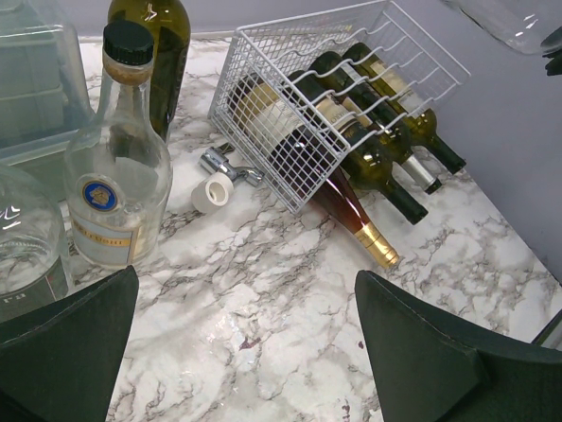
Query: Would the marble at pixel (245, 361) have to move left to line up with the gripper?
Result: no
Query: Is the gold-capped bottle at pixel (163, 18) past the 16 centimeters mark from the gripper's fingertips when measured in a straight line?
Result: yes
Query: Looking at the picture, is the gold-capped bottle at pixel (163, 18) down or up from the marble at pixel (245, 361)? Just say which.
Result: up
